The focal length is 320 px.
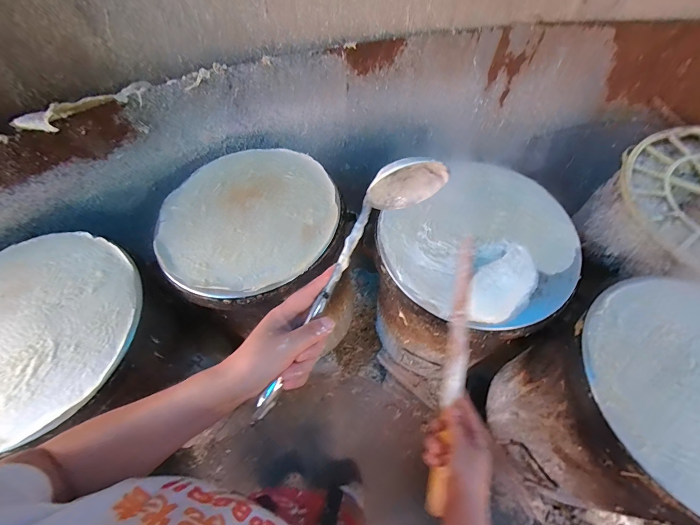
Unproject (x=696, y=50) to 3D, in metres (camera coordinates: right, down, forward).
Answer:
(0.808, -0.495, 0.758)

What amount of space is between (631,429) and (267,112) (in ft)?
3.052

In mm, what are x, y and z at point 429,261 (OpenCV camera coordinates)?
(149, -1, 604)

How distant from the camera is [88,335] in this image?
0.557 m

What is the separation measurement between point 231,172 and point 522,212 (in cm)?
62.2

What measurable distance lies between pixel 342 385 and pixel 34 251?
105.6 cm

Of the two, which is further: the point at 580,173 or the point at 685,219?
the point at 580,173

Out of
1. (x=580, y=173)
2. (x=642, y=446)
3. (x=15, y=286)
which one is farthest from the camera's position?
(x=580, y=173)

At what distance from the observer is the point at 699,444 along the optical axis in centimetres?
45.5

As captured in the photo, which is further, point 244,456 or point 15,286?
point 244,456

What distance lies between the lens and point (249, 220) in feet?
2.142

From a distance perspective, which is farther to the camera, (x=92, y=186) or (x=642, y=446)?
(x=92, y=186)

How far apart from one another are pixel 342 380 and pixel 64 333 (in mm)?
979

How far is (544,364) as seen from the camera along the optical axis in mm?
658

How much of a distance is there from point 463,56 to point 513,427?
903 mm

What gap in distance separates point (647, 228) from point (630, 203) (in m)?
0.066

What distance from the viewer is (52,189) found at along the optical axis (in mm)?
734

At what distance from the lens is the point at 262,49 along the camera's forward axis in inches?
30.84

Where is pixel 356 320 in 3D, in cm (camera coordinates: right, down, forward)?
(2.9, 26.1, 145.9)

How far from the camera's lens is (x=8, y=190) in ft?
2.297

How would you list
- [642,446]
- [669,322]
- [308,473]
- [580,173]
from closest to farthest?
[642,446] → [669,322] → [580,173] → [308,473]

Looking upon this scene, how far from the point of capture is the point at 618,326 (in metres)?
0.536

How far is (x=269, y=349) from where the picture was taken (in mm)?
308
